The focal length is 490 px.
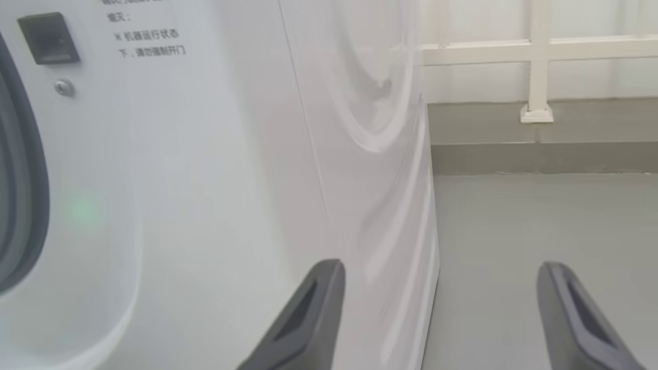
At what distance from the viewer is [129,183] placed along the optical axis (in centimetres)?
27.1

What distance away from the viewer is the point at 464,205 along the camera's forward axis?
3.065 ft

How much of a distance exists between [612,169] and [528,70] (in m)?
0.29

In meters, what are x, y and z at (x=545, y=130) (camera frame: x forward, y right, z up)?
(1.016, 0.465, 0.122)

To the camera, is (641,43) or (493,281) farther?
(641,43)

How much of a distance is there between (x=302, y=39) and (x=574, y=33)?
0.97 meters

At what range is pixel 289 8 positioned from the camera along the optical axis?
0.838ft

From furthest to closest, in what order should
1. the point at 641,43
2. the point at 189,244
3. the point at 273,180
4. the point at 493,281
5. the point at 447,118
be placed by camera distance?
the point at 447,118 > the point at 641,43 > the point at 493,281 > the point at 189,244 > the point at 273,180

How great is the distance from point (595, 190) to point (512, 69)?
1.212 ft

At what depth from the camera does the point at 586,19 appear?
1003 millimetres

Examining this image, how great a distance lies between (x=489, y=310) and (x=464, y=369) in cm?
11.4

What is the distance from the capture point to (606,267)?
695 mm

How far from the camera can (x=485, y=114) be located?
1142 millimetres

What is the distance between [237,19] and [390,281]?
11.40 inches

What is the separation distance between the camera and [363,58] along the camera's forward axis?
37.5 centimetres

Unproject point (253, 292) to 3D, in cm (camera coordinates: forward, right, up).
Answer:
(26.8, -4.0, -5.8)

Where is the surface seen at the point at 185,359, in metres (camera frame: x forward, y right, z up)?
(0.313, -0.088, -0.108)

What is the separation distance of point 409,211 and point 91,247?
1.037ft

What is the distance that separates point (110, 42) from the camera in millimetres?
221

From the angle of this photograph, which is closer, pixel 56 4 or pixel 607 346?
pixel 607 346

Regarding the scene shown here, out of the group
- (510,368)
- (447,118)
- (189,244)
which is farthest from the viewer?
(447,118)

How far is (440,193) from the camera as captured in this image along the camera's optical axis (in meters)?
0.99
